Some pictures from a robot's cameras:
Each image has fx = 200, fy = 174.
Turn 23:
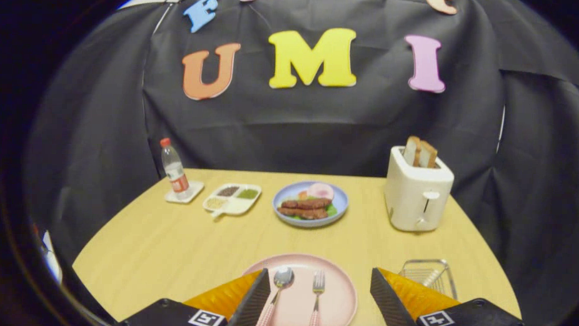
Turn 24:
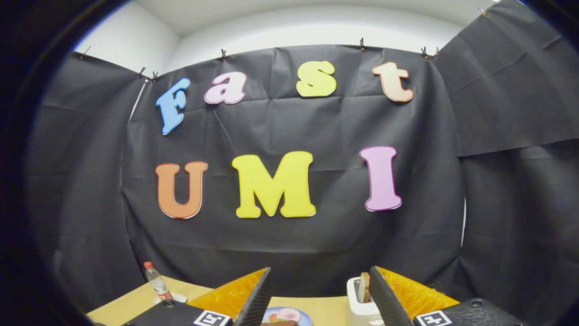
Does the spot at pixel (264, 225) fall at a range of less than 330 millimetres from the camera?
no
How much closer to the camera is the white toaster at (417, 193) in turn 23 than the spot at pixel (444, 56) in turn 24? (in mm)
350
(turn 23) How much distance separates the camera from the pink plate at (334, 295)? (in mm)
249
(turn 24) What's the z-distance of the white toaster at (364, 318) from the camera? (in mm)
296
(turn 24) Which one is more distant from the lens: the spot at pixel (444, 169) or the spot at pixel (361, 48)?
spot at pixel (361, 48)
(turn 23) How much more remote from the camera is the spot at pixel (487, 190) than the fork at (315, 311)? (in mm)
351
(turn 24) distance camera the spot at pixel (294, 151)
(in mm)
863
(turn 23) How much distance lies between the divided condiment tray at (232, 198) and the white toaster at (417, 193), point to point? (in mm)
492
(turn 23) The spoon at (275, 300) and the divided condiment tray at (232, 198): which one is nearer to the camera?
spoon
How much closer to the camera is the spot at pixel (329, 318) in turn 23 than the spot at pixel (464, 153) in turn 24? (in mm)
434
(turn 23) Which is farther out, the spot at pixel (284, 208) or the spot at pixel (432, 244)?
spot at pixel (284, 208)
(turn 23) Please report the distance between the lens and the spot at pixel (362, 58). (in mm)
652
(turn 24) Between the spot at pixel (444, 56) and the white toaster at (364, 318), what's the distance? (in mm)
1356
